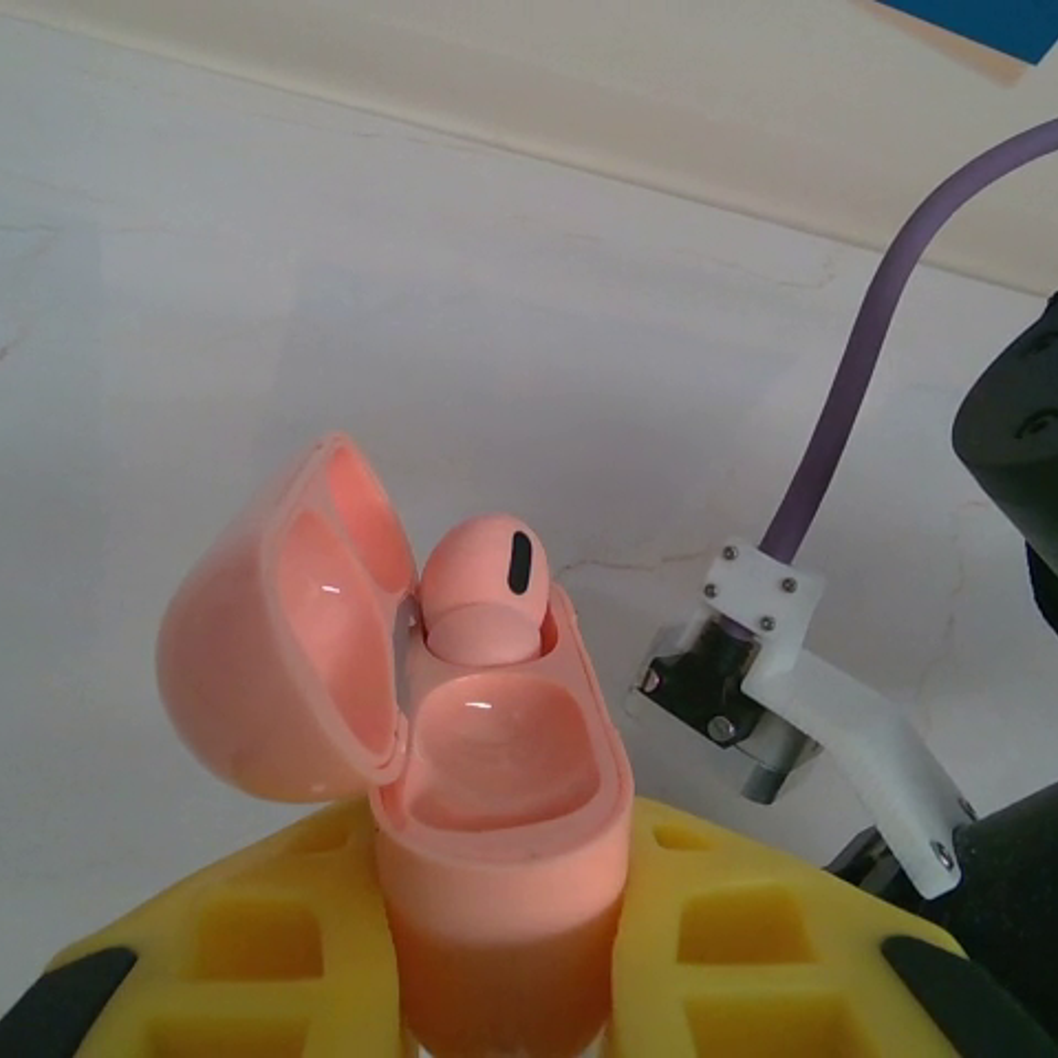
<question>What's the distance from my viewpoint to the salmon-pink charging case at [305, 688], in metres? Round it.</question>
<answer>0.07 metres</answer>
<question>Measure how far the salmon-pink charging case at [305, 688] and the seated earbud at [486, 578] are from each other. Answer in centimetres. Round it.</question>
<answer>2 centimetres</answer>
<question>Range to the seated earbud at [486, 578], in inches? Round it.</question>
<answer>3 inches</answer>
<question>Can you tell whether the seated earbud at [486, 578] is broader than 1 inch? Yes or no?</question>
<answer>no</answer>
